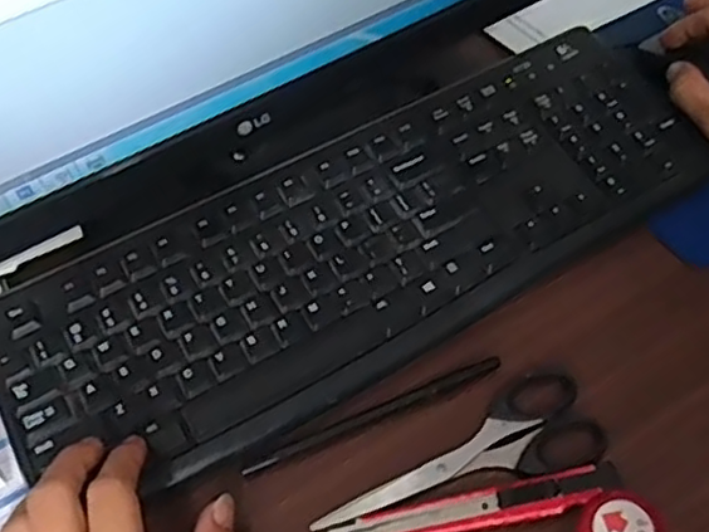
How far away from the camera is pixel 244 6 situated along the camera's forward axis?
0.475 m

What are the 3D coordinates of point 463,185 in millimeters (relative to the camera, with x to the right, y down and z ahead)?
(67, -50, 491)

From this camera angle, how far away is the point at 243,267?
469mm

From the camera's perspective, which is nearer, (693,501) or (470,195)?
(693,501)

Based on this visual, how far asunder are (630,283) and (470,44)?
0.807 ft

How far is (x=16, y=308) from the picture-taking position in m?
0.465

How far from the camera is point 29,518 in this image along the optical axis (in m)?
0.356

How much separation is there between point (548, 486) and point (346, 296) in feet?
0.495

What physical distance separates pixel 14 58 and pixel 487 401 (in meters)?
0.323

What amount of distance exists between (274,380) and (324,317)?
0.146 feet

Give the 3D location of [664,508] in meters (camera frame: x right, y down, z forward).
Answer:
(0.154, 0.121, 0.390)

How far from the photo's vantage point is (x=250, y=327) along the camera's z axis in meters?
0.449

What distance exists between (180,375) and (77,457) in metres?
0.070

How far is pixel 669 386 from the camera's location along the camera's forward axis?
1.398 ft

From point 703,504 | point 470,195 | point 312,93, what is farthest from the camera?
point 312,93

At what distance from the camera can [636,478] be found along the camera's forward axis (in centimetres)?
40.2

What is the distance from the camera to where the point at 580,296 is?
45.6cm

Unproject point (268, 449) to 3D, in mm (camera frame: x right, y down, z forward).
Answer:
(-45, 97, 426)

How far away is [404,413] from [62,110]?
26.5cm

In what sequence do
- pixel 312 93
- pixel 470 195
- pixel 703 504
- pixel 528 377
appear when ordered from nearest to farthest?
pixel 703 504, pixel 528 377, pixel 470 195, pixel 312 93

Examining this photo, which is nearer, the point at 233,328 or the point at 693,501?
the point at 693,501

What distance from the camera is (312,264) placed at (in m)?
0.468

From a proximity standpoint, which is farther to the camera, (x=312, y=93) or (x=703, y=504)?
(x=312, y=93)
